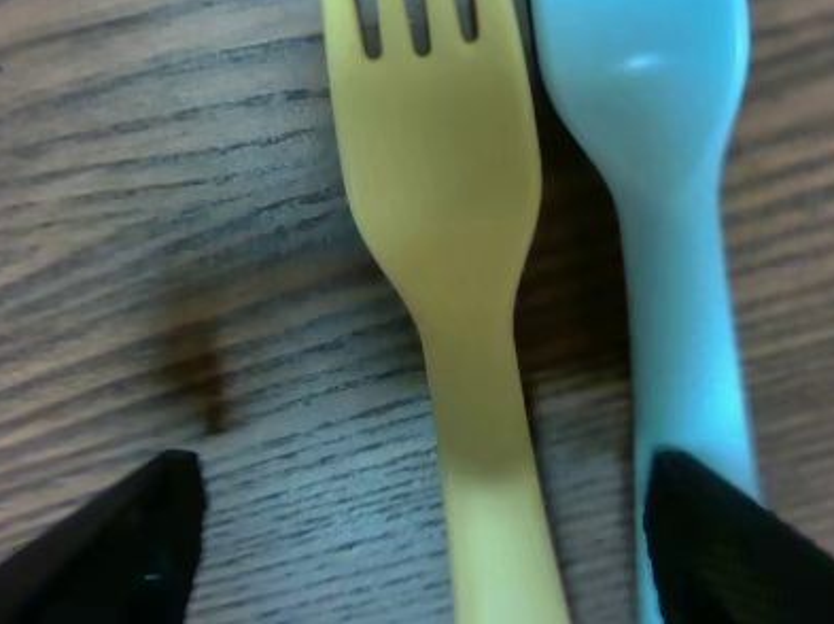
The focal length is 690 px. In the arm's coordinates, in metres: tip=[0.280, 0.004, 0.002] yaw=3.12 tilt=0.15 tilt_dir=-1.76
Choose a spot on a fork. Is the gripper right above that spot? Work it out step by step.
Fork: pixel (436, 136)
Spot straight below the gripper: (411, 442)
Gap right in the image ≈ 0.003 m
Gap up in the image ≈ 0.047 m
Image right, in the arm's axes = (cos(yaw), sin(yaw)) = (cos(3.12), sin(3.12)) = (-1.000, 0.022)
Image up, in the arm's axes = (-sin(yaw), cos(yaw)) = (-0.022, -1.000)
Move = gap right · image right + gap up · image up = 0.003 · (-1.000, 0.022) + 0.047 · (-0.022, -1.000) = (-0.004, -0.047) m
Goal = tip + move = (0.280, 0.004) + (-0.004, -0.047) = (0.276, -0.043) m
Length of the move = √((-0.004)² + (-0.047)²) = 0.047 m
Lined up (within 0.02 m)? 0.047 ≥ 0.02, so no
